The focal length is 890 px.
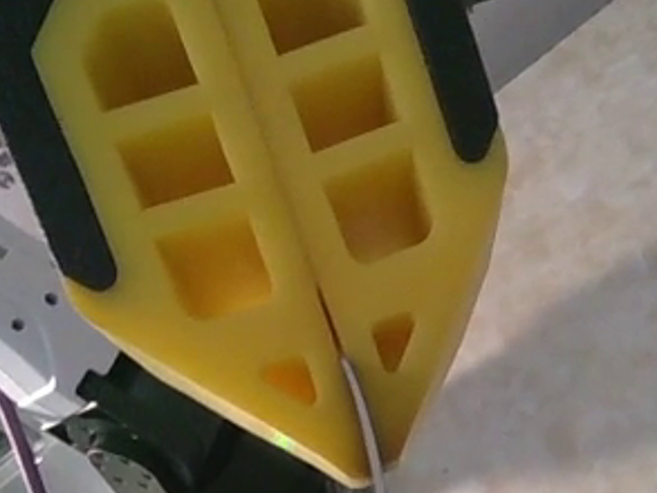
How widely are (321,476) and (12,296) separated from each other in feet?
0.62

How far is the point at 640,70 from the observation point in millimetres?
560

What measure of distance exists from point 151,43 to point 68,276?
0.089 ft

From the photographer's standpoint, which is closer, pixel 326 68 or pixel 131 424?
pixel 326 68

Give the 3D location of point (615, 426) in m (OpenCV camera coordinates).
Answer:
(0.127, 0.080, 0.378)

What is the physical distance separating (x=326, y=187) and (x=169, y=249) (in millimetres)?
18

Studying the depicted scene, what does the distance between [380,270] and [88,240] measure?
1.23 inches

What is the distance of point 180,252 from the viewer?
3.90 inches

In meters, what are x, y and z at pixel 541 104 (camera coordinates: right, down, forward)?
(0.146, -0.097, 0.611)

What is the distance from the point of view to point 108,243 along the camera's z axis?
97 mm

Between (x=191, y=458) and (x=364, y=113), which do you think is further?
(x=191, y=458)

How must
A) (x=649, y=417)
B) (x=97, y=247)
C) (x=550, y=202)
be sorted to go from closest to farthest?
1. (x=97, y=247)
2. (x=649, y=417)
3. (x=550, y=202)

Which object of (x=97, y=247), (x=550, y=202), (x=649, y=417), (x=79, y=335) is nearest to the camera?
(x=97, y=247)

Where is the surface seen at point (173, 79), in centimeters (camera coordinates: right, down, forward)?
(-1.7, -1.9, 10.5)

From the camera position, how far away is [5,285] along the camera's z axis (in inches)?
15.14

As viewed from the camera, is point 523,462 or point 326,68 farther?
point 523,462

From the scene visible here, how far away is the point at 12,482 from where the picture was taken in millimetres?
767

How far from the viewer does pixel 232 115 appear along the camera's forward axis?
97mm

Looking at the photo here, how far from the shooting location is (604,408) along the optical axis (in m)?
0.39

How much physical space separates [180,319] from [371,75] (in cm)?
3.4

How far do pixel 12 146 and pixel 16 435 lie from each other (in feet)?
1.11

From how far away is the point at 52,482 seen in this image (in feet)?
2.34

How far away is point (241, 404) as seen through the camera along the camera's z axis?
0.10 m
